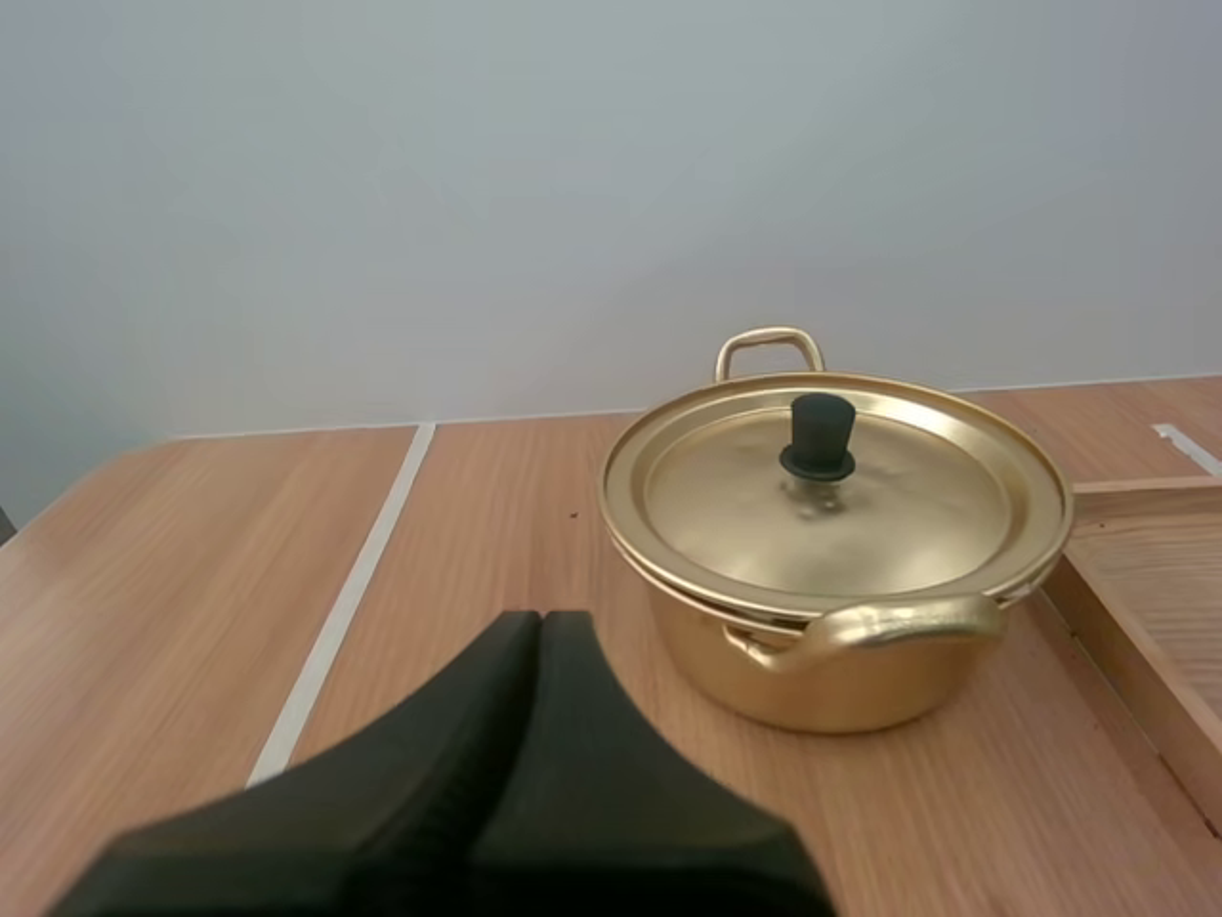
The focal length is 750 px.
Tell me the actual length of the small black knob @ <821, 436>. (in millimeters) I'd guess 32 mm.
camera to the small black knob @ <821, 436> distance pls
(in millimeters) About 266 mm.
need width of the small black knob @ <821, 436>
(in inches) The small black knob @ <821, 436>: about 0.8 in.
